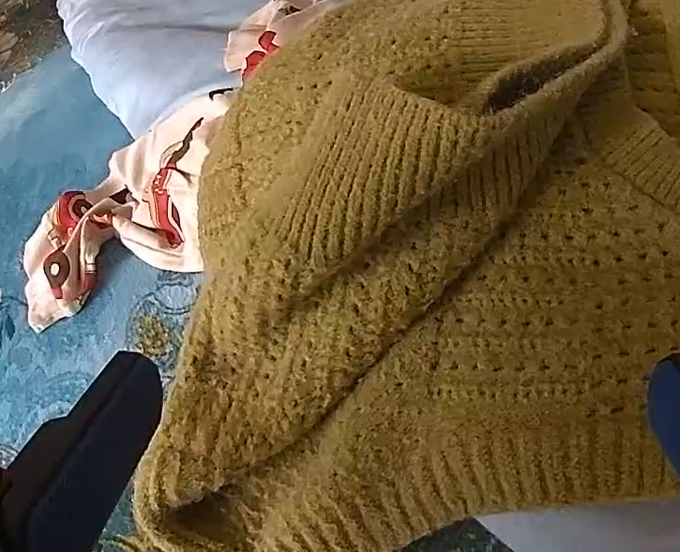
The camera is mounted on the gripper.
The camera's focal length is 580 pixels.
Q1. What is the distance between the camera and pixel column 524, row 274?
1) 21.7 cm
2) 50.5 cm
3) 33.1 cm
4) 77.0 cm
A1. 1

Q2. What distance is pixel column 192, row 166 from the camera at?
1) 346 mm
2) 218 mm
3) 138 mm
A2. 1

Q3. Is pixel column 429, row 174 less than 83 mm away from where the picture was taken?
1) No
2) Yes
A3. 1

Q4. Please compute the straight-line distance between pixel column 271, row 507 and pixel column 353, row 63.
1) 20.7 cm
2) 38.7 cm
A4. 1

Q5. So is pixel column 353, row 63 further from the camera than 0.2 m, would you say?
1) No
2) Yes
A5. 2

